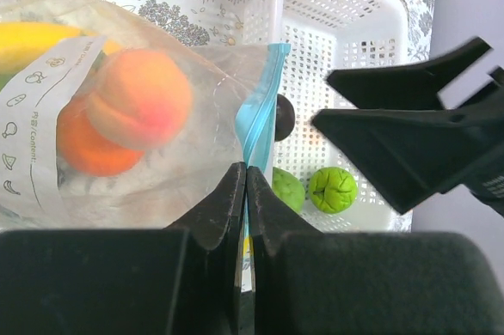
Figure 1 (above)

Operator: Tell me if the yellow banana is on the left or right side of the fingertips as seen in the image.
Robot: Left.
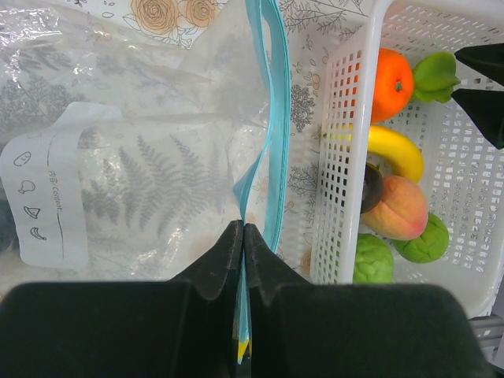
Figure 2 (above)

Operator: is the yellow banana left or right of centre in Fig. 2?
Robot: Right.
